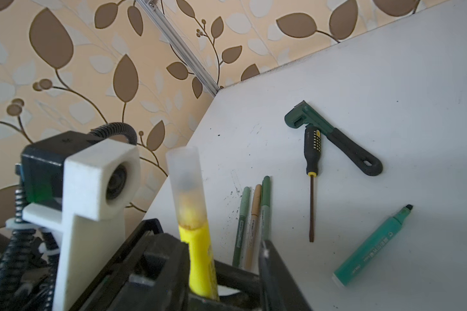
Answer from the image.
**Question:** What's the grasp width for the pale translucent pen cap? Report lengths in metres. Just the number.
**Answer:** 0.015

**Question:** The teal green pen seen at (266, 192) is how far from the camera? Report lengths in metres. Just the number.
**Answer:** 0.392

**Question:** Which is nearer in depth, the black-handled screwdriver seen at (311, 134) or the pale translucent pen cap?
**Answer:** pale translucent pen cap

